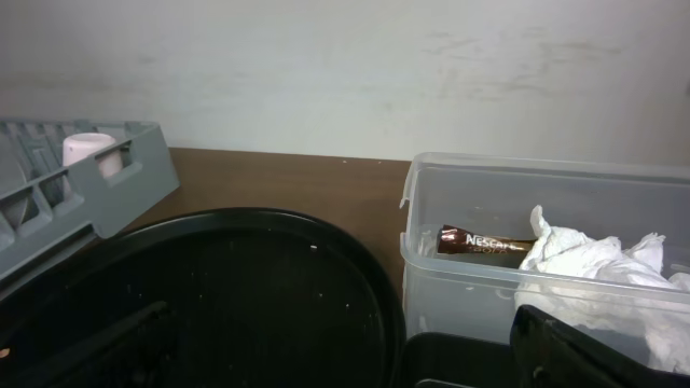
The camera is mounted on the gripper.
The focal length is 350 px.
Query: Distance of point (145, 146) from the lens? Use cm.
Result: 49.0 cm.
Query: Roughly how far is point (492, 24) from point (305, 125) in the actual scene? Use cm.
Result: 33.5 cm.
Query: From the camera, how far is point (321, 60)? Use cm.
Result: 57.3 cm.
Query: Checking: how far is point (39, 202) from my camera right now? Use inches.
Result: 14.3 in.
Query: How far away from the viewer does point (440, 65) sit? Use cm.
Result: 53.7 cm.
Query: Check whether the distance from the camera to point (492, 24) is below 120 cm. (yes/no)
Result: Yes.
